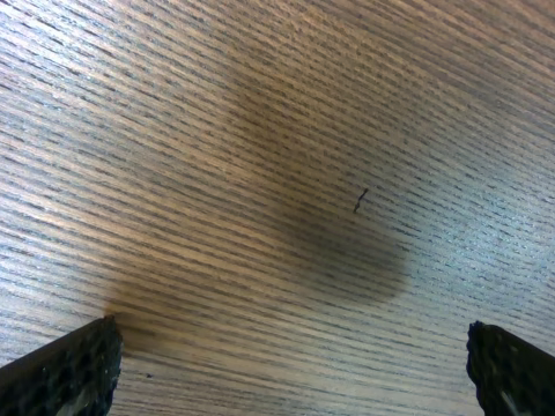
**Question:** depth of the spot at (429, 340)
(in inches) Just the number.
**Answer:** 4.6

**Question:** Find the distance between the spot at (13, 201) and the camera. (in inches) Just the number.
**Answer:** 3.5

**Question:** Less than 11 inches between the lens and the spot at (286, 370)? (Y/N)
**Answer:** Y

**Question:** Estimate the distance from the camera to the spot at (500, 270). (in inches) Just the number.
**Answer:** 4.4

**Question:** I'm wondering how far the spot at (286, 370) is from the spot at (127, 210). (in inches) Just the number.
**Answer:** 2.6

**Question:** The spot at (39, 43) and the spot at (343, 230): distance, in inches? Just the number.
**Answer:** 3.2

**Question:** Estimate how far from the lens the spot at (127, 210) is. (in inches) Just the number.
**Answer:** 3.6

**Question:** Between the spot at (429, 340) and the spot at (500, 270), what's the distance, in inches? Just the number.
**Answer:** 1.2

